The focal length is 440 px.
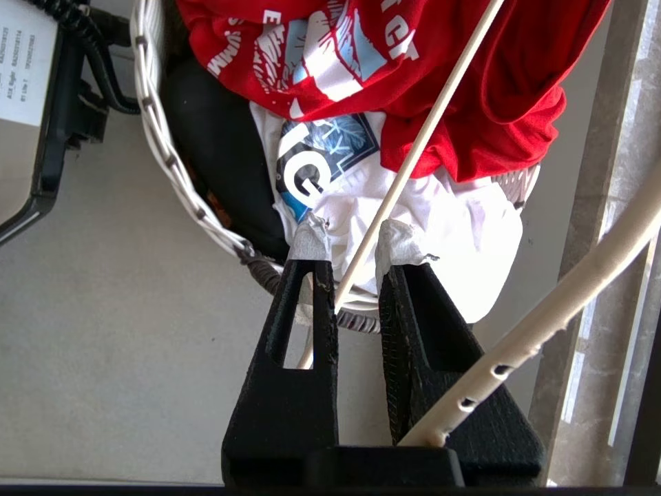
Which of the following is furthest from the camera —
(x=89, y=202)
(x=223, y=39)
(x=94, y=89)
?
(x=89, y=202)

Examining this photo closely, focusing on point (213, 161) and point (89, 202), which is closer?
point (213, 161)

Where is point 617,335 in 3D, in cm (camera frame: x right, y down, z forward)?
(34.5, 10.6, 54.8)

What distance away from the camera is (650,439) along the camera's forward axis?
20.07 inches

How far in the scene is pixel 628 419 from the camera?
0.55 meters

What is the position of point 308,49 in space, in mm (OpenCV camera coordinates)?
(-15, -134, 301)

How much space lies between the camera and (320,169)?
0.37 m

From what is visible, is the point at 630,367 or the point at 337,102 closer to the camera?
the point at 337,102

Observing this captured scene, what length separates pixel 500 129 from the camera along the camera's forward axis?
326mm

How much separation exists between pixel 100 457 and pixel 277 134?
0.57m

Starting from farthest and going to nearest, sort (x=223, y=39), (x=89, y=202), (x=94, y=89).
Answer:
1. (x=89, y=202)
2. (x=94, y=89)
3. (x=223, y=39)

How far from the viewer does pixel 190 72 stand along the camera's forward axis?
1.140 ft

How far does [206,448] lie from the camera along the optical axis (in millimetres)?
692

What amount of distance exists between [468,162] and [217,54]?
0.21 metres

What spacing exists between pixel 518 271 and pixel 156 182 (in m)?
0.54

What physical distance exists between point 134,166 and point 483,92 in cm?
51.0

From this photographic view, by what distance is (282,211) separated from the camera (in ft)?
1.18

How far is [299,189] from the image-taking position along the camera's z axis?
35.7 cm

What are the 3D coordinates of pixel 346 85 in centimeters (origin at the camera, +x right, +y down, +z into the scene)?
(1.1, -11.5, 31.6)

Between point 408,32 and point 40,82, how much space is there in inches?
12.24

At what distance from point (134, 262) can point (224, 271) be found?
0.13m

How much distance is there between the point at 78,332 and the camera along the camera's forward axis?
0.63 metres

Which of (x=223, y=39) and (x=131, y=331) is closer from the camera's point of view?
(x=223, y=39)
